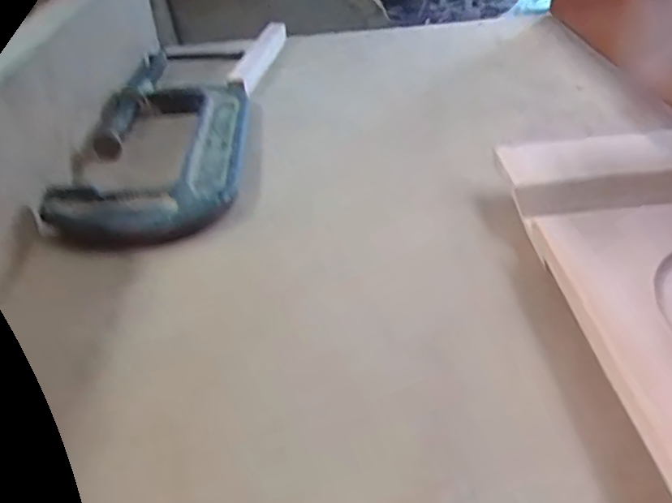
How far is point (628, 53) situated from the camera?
73.9 centimetres

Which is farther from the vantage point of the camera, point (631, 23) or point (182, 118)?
point (631, 23)

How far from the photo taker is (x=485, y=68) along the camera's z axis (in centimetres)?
57.5

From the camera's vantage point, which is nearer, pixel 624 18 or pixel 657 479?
pixel 657 479

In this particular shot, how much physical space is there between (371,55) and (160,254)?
0.39 meters

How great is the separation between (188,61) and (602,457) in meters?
0.57

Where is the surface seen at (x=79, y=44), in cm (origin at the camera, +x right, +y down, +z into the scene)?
(-30.6, -24.7, 68.4)

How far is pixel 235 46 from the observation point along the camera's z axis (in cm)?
66.2

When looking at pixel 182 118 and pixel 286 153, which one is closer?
pixel 286 153

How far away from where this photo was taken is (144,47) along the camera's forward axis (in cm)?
72.0

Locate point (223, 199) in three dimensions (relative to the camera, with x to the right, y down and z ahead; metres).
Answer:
(-0.075, -0.034, 0.381)

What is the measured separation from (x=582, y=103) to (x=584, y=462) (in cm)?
33.8

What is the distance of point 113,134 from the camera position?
0.48 metres

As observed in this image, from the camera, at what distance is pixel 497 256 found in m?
0.33

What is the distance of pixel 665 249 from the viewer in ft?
0.88

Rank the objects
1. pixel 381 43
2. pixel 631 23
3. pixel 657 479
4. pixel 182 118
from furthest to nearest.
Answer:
pixel 631 23, pixel 381 43, pixel 182 118, pixel 657 479

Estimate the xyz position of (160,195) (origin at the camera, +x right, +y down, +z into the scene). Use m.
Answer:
(-0.115, -0.037, 0.377)

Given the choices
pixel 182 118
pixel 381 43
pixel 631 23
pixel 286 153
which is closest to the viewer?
pixel 286 153

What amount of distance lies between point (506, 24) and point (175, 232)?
49.4 cm

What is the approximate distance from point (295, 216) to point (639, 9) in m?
0.60

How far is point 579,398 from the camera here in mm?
251

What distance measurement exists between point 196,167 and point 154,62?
10.72 inches

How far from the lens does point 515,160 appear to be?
33.8 centimetres
